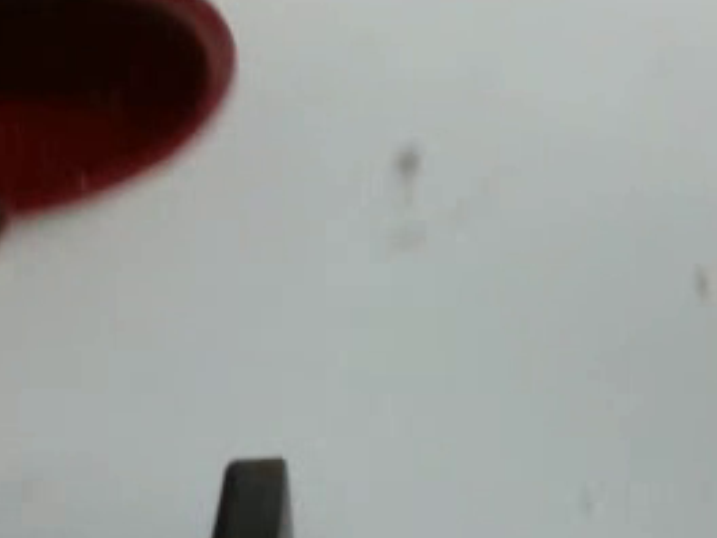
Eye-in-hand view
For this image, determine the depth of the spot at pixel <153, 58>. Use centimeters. 36 centimeters.
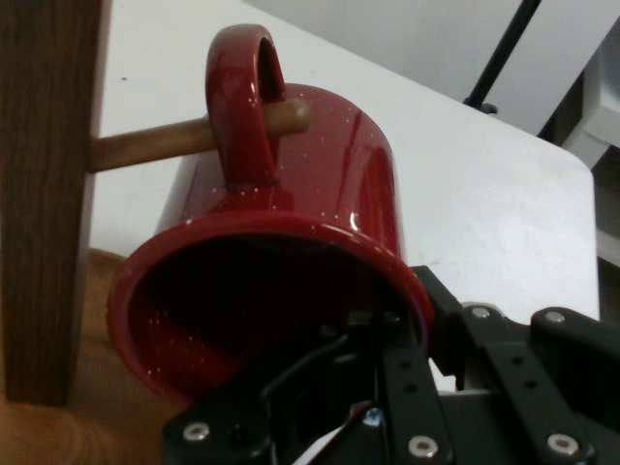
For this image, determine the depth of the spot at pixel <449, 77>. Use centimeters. 92 centimeters.
